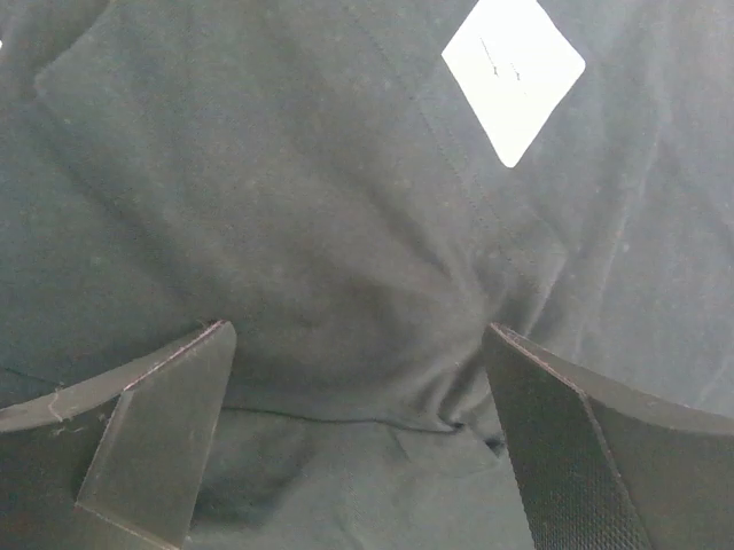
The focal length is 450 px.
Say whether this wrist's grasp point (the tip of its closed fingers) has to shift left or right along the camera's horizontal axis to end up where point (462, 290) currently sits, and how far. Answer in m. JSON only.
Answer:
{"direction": "right", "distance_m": 0.044}

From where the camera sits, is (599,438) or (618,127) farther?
(618,127)

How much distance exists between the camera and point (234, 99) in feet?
0.439

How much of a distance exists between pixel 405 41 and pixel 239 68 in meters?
0.055

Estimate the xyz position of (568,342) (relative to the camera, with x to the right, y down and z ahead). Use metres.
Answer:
(0.100, 0.030, 0.213)

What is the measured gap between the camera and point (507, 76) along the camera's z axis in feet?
0.535

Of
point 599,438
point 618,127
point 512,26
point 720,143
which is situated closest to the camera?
point 599,438

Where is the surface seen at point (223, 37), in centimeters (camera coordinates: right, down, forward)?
(-3.9, -7.0, 12.8)

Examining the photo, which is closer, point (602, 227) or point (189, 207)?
point (189, 207)

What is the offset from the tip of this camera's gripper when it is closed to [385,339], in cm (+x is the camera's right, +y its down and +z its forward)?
(1.2, 0.6, 2.7)

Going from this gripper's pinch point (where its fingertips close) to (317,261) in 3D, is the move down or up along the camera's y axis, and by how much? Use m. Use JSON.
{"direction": "up", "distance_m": 0.024}

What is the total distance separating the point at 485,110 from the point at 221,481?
17.0 cm

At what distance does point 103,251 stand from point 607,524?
14.0 cm

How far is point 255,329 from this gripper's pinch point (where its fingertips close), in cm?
3.5

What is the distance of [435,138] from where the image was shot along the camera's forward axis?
6.30 inches

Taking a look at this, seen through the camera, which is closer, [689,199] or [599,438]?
[599,438]

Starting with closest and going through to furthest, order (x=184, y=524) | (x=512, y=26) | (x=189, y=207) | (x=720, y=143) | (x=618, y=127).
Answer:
(x=184, y=524), (x=189, y=207), (x=512, y=26), (x=618, y=127), (x=720, y=143)

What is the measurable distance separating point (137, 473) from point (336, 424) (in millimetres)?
99

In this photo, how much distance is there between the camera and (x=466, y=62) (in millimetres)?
156

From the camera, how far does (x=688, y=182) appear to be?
0.212 metres

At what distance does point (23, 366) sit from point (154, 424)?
0.225 feet

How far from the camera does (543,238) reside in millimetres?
190

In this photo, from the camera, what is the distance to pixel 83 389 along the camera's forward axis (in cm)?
9.0

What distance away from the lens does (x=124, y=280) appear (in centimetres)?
13.7

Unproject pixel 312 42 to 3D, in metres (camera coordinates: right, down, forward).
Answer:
(-0.014, -0.072, 0.137)

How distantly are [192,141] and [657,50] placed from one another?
18.8 centimetres

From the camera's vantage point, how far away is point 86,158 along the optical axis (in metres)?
0.125
